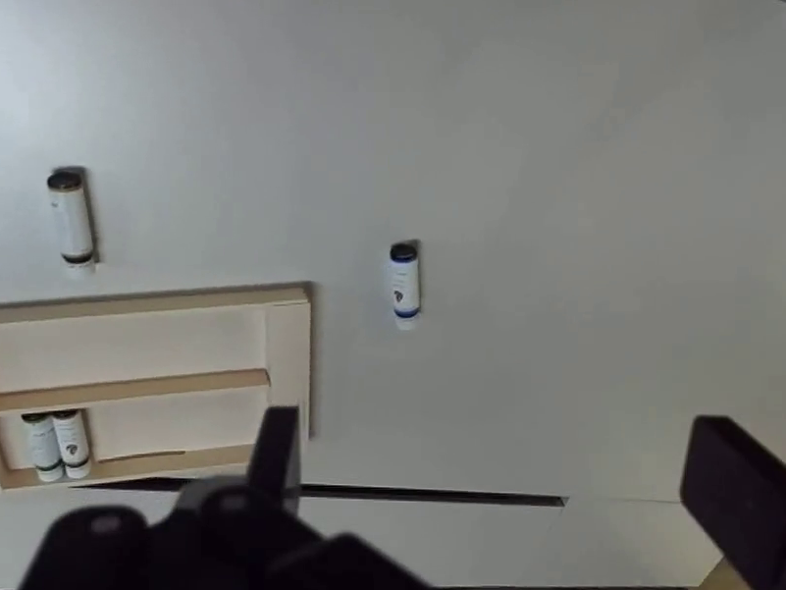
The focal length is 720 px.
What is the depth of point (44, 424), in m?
0.627
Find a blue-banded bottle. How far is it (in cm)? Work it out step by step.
Location: (405, 282)
Opposite edges: (402, 241), (406, 329)
Span in the image = √((406 − 402)² + (329 − 241)²) = 88 px
Physical span ≈ 8.4 cm
Distance from the camera = focal length × physical span / span in the image = 720 × 8.4 / 88 = 68.7 cm
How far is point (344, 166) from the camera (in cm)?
58.1
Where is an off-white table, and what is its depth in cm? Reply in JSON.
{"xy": [563, 243], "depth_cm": 68.0}
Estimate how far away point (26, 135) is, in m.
0.507
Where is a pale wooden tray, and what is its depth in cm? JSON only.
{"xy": [117, 349], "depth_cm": 62.5}
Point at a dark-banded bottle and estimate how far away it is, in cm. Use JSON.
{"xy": [71, 222], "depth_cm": 53.4}
